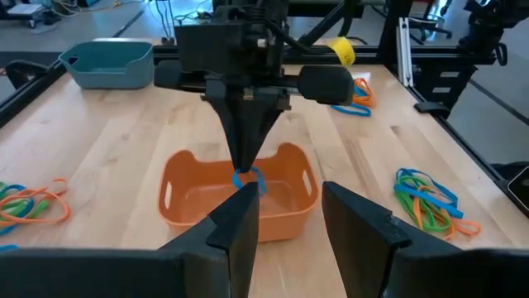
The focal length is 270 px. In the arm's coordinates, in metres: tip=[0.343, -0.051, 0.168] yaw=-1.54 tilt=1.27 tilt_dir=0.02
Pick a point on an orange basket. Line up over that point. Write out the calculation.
Orange basket: pixel (197, 186)
Where the gripper would land: below the picture
Gap right in the picture ≈ -0.091 m
Gap up in the picture ≈ 0.157 m
Picture right, in the arm's axes = (cos(yaw), sin(yaw)) = (cos(-1.54), sin(-1.54)) = (0.031, -1.000)
Picture up, in the arm's axes = (-sin(yaw), cos(yaw)) = (1.000, 0.031)
Move = gap right * picture right + gap up * picture up = -0.091 * (0.031, -1.000) + 0.157 * (1.000, 0.031) = (0.154, 0.096) m
New position = tip + move = (0.343, -0.051) + (0.154, 0.096) = (0.497, 0.045) m
Length of the move = sqrt(0.154^2 + 0.096^2) = 0.181 m
Already lined up (within 0.02 m)? 0.181 >= 0.02, so no
